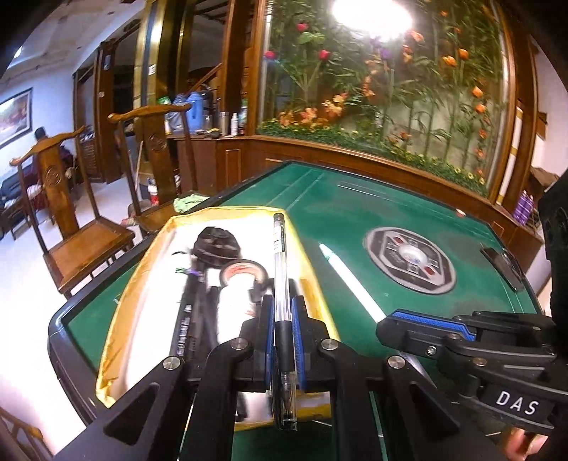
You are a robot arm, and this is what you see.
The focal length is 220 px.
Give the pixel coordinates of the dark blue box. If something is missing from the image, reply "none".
none

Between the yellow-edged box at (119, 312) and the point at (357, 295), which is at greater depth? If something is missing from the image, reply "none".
point at (357, 295)

